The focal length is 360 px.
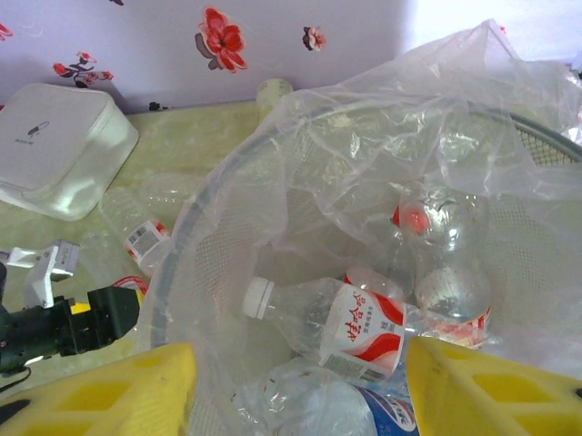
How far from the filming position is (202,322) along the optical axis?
0.223 meters

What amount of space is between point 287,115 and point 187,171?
0.431 m

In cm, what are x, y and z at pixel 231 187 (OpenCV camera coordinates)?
(-4.0, -2.0, 23.0)

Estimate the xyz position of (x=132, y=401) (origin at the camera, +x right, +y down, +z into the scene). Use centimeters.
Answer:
(-2.9, 3.3, 6.3)

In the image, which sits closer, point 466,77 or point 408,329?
point 466,77

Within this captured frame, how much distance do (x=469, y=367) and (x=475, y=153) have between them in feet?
0.560

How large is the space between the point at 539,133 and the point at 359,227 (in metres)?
0.161

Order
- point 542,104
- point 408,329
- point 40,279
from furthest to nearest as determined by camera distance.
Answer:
point 40,279
point 408,329
point 542,104

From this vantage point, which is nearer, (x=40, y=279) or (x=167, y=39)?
(x=40, y=279)

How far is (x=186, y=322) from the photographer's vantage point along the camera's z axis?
0.690 feet

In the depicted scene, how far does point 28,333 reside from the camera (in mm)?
351

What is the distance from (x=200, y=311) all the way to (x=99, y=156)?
509 mm

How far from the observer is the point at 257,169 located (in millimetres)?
238

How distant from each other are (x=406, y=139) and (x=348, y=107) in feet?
0.140

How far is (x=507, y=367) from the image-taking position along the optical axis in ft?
0.235

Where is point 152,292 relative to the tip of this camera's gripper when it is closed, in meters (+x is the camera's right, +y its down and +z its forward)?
(-0.083, 0.007, 0.111)

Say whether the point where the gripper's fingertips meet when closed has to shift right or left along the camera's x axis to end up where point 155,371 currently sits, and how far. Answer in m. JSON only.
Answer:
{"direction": "left", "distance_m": 0.030}

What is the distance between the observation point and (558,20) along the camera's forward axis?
0.510m

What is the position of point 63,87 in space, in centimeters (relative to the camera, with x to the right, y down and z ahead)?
(-44.0, -25.1, 66.9)

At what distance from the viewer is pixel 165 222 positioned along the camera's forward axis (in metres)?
0.568

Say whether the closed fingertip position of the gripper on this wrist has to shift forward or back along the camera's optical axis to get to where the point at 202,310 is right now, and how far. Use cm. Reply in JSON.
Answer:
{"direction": "forward", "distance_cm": 13.2}

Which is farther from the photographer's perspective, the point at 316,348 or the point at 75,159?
the point at 75,159

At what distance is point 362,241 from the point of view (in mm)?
340

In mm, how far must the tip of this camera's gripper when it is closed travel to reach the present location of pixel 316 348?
192

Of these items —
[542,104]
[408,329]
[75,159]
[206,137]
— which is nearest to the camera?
[542,104]

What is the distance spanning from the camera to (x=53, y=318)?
0.370 metres

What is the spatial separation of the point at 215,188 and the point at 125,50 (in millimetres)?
554
